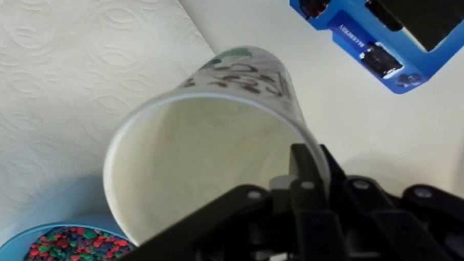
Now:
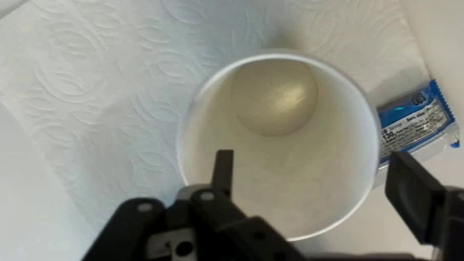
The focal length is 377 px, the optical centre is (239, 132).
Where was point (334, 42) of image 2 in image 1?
[148, 53]
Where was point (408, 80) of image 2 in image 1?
hidden
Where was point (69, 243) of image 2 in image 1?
out of view
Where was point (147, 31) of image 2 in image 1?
out of view
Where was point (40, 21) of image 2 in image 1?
out of view
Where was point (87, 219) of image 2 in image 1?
out of view
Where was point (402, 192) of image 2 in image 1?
on the gripper
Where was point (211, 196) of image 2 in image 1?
on the gripper
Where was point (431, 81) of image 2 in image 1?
hidden
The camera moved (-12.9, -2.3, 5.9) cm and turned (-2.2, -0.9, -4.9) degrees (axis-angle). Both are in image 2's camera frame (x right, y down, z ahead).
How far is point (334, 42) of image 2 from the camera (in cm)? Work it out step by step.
In image 1: (148, 53)
Lens distortion: small
Corrected for the turn = (148, 53) rotated by (2.2, 0.9, 4.9) degrees = (161, 31)
Parallax in x = 161 − 334 = -173 px
Pixels from centre = 161 − 239 = -78 px
Depth = (focal length × move right − pixels from centre × move ahead) / parallax = (377 × (-12.9) − (-78) × 5.9) / (-173) = (-4863.3 − (-460.2)) / (-173) = -4403.1 / (-173) = 25.5 cm
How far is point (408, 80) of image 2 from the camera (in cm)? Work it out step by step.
In image 1: hidden, so can't triangulate
Estimated depth ≈ 26.0 cm
